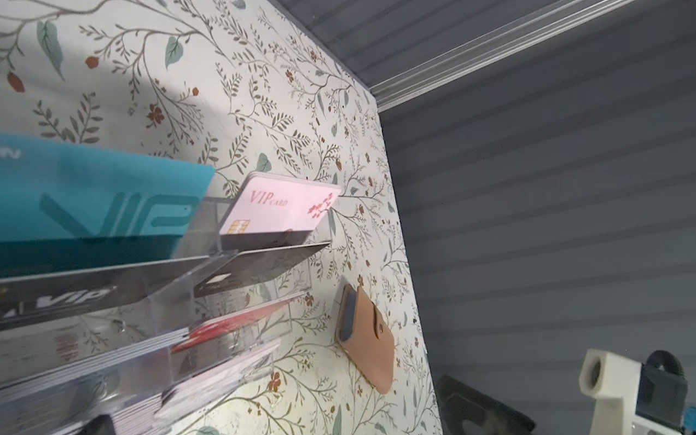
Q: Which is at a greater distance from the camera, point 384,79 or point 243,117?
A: point 384,79
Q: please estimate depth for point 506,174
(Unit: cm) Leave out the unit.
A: 68.5
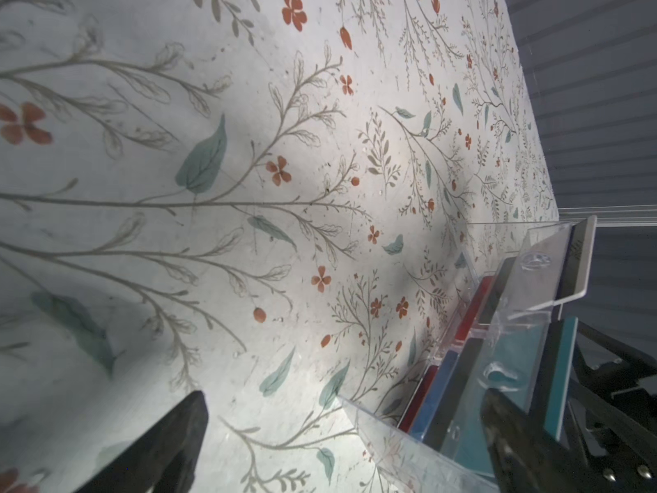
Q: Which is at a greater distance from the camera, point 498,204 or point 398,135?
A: point 498,204
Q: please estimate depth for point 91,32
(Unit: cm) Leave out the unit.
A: 9.6
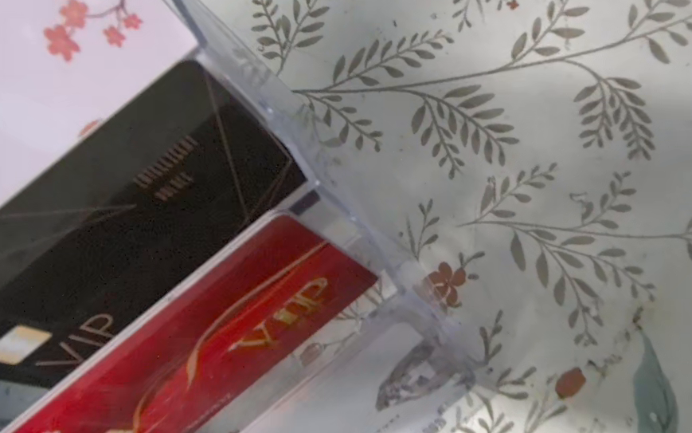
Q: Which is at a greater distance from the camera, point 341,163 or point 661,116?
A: point 341,163
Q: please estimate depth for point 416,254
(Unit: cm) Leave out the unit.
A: 18.3
